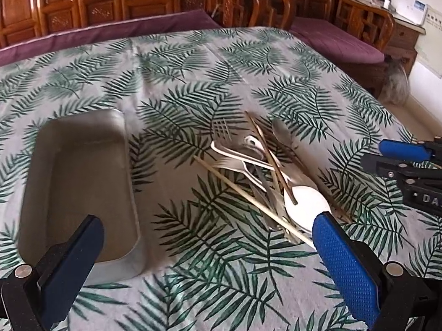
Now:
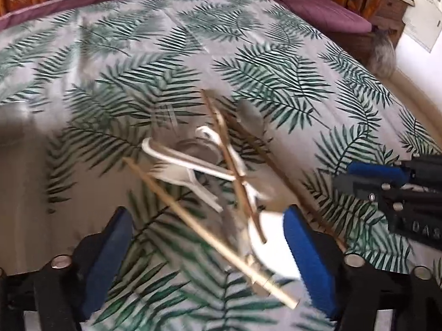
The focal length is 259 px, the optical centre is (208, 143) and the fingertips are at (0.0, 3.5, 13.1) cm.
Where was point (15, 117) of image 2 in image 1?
[106, 121]
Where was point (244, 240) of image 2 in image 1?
[281, 208]
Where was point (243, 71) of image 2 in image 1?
[274, 99]
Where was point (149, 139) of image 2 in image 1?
[214, 142]
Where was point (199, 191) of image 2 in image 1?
[249, 177]
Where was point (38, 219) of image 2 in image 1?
[130, 195]
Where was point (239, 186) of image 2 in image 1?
[277, 173]
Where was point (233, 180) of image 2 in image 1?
[273, 170]
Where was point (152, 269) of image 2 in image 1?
[217, 228]
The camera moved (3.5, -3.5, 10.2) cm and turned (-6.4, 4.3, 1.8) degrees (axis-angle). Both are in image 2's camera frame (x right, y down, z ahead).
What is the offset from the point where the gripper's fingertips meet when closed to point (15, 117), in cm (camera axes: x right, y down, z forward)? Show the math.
In image 1: (106, 121)
Lens distortion: too large to triangulate
Depth ≈ 21.2 cm
Right of the camera ≈ -19.9 cm
Down from the camera ≈ -2.7 cm
From the fingertips = (right, down, depth) − fingertips = (-19.9, -2.7, 21.2) − (0.0, 3.5, 13.1) = (-19.9, -6.2, 8.1) cm
Would the fingertips close on that exact spot? no
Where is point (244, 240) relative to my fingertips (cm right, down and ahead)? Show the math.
In image 1: (281, 208)
Lens distortion: small
Without the rotation = (281, 208) rotated by (6.4, -4.3, -1.8) degrees = (261, 175)
Shift in y = 175 − 240 = -65 px
Pixels from centre = 175 − 143 = 32 px
Depth = (focal length × move down − pixels from centre × move ahead) ÷ shift = (259 × (-3.5) − 32 × 10.2) ÷ (-65) = (-906.5 − 326.4) ÷ (-65) = -1232.9 ÷ (-65) = 19.0 cm
Right of the camera ≈ 2.8 cm
Down from the camera ≈ 7.5 cm
From the fingertips = (right, down, depth) − fingertips = (2.8, 7.5, 19.0) − (0.0, 3.5, 13.1) = (2.8, 4.0, 5.9) cm
Would the fingertips close on that exact spot? no
